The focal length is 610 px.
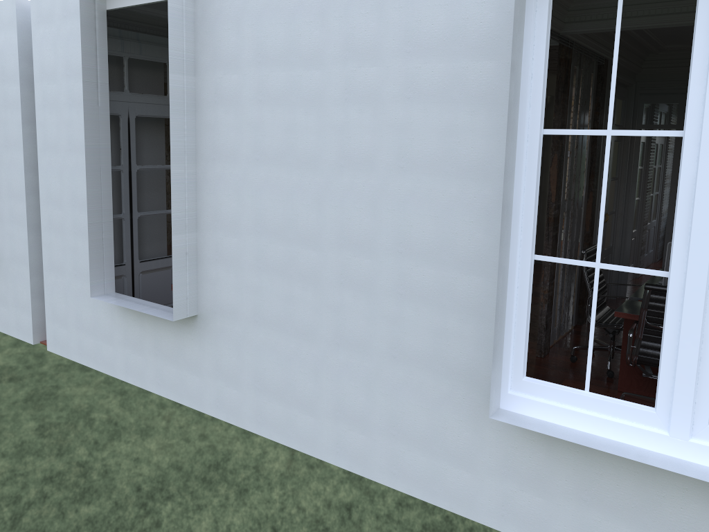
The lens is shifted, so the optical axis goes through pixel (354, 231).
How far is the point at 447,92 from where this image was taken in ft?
9.75

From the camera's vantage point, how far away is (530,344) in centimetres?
590

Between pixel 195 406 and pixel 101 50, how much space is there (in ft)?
8.66

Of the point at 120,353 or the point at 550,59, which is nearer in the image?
the point at 120,353

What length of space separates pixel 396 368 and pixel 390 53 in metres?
1.66

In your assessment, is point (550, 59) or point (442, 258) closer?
point (442, 258)

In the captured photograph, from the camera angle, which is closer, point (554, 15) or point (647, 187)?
point (554, 15)

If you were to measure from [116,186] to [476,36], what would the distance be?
13.5 ft

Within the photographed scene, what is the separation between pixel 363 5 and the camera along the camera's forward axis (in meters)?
3.19

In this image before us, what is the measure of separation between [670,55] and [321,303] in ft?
19.0

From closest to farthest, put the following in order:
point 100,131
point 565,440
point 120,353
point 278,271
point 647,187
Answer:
1. point 565,440
2. point 278,271
3. point 100,131
4. point 120,353
5. point 647,187

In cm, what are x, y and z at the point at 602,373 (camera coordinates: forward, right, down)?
(519, 209, 120)

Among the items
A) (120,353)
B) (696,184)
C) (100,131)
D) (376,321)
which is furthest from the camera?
(120,353)

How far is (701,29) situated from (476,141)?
1.01 metres

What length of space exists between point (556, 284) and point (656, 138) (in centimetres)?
453

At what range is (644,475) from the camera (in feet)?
8.65

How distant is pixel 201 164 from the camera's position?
4026 millimetres

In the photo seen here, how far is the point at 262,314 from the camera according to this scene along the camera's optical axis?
3.85m

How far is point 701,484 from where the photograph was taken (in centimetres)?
251

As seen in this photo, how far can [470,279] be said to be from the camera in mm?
3008

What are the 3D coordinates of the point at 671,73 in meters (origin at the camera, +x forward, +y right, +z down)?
(7.23, 3.74, -1.87)

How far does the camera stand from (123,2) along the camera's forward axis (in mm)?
4313

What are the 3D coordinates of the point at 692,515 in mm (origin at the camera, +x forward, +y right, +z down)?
(2544, 1401, 1175)
